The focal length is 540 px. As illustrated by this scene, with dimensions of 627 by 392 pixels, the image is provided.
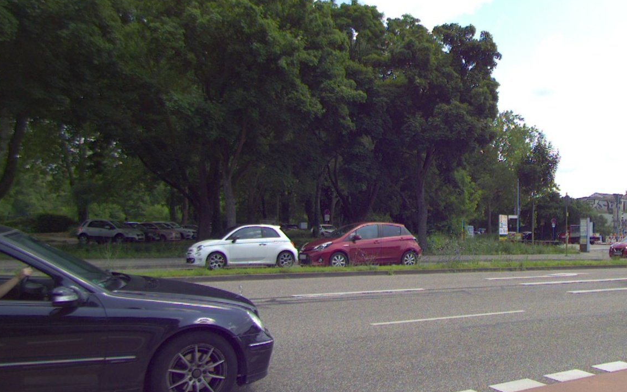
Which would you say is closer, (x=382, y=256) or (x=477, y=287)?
(x=477, y=287)

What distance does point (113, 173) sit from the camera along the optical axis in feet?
180

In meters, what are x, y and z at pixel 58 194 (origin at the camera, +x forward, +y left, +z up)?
(55.46, 23.42, 0.06)

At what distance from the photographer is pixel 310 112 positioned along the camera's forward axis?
22.8 meters

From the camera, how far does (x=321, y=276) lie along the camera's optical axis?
44.0 ft

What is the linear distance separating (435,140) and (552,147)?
33.0 ft

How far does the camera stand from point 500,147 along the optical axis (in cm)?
6862

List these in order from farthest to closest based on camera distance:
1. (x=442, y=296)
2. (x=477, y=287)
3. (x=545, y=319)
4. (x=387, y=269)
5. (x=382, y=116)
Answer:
(x=382, y=116), (x=387, y=269), (x=477, y=287), (x=442, y=296), (x=545, y=319)

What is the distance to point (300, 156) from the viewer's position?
26884 mm

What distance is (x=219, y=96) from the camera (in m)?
25.0

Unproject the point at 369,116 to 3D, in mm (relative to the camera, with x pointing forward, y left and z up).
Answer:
(26492, -2789, 3719)

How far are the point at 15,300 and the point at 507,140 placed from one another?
70.4m

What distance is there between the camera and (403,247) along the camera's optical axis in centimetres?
1693

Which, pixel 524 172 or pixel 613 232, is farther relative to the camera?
pixel 613 232

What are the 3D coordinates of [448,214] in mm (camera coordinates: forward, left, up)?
(51003, -13081, -1743)

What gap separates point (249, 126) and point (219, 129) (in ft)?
4.03

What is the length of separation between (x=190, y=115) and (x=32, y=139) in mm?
21036

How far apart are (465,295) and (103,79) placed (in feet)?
63.1

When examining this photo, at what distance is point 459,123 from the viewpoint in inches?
974

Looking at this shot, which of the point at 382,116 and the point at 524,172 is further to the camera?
the point at 524,172

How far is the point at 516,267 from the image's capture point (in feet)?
52.8

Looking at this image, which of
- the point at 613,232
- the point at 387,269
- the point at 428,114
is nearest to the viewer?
the point at 387,269

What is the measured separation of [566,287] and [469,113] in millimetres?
15065
